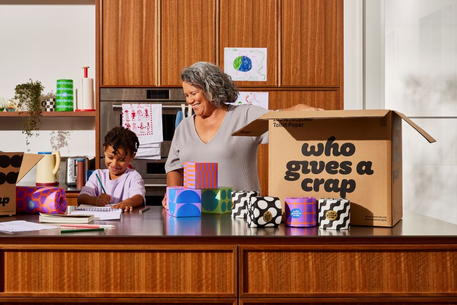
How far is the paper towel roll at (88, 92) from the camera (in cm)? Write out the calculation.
Endpoints: (87, 77), (88, 110)
Actual span ~ 21.2 cm
Span in pixels = sqrt((88 - 87)**2 + (110 - 77)**2) = 33 px
Focal length ~ 1060 px
Depth = focal length * actual span / span in pixels = 1060 * 21.2 / 33 = 681.0 cm
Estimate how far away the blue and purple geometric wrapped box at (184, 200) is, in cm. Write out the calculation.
Endpoints: (166, 202), (201, 202)
Actual span ~ 12.9 cm
Span in pixels = 201 - 166 = 35 px
Depth = focal length * actual span / span in pixels = 1060 * 12.9 / 35 = 390.7 cm
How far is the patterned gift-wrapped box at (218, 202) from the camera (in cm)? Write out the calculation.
Endpoints: (201, 200), (231, 200)
Actual span ~ 11.5 cm
Span in pixels = 231 - 201 = 30 px
Depth = focal length * actual span / span in pixels = 1060 * 11.5 / 30 = 406.3 cm
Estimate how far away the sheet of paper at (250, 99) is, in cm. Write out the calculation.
Endpoints: (231, 103), (268, 108)
Actual span ~ 22.1 cm
Span in pixels = sqrt((268 - 231)**2 + (108 - 103)**2) = 37 px
Depth = focal length * actual span / span in pixels = 1060 * 22.1 / 37 = 633.1 cm
